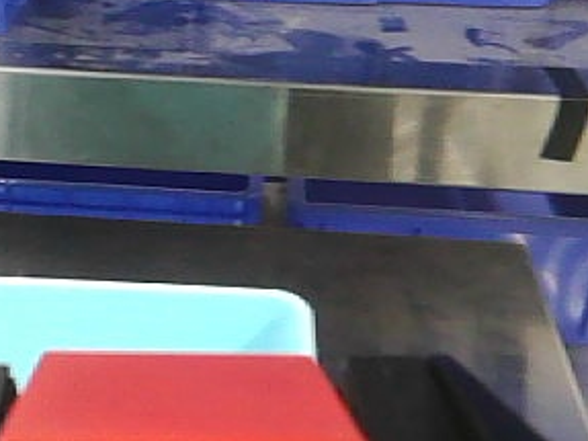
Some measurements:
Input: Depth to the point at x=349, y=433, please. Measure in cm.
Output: The point at x=349, y=433 sits about 9.7cm away.
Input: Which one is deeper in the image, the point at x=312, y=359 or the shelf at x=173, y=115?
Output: The shelf at x=173, y=115 is more distant.
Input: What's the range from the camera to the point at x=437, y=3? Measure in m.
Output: I'd say 0.707m.
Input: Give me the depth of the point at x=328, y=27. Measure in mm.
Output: The point at x=328, y=27 sits about 645mm away.
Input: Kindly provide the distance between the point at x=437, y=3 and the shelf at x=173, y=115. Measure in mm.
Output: Close to 243mm.
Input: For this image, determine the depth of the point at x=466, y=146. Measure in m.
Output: It's 0.565m away.
